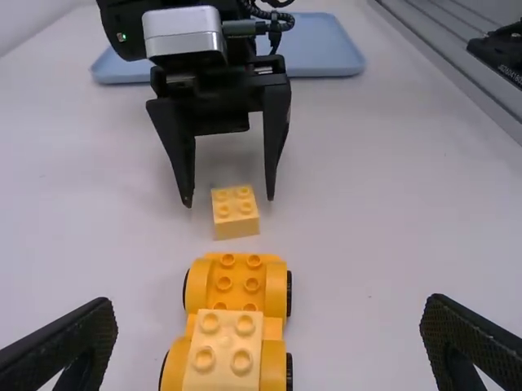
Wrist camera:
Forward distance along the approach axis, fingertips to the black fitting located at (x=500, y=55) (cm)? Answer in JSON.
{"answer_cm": 31.8}

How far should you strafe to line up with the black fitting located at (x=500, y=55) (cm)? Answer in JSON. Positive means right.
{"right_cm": 26.0}

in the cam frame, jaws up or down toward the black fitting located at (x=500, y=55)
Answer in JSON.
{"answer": "up"}

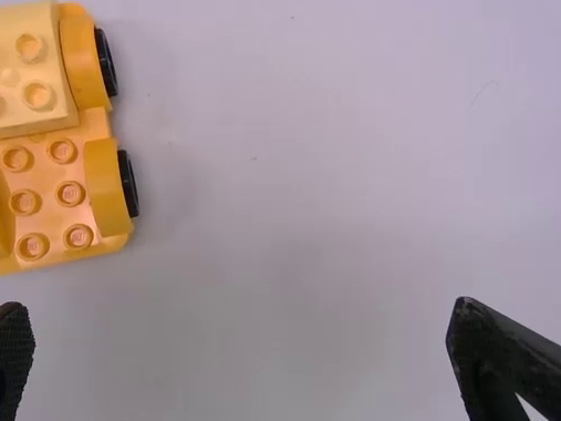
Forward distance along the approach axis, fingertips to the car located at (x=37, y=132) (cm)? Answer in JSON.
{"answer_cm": 7.1}

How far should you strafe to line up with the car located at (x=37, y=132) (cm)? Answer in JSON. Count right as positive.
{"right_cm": -7.1}

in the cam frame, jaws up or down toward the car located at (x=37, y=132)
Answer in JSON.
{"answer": "up"}

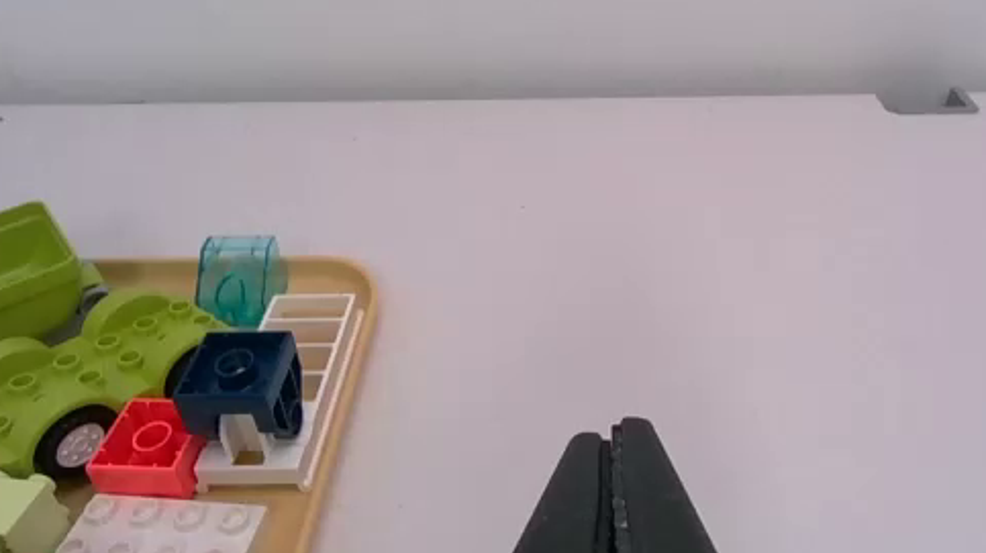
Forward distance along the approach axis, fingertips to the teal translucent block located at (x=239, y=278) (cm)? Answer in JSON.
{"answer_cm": 24.1}

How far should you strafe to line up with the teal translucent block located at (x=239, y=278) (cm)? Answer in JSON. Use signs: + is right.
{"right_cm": -17.2}

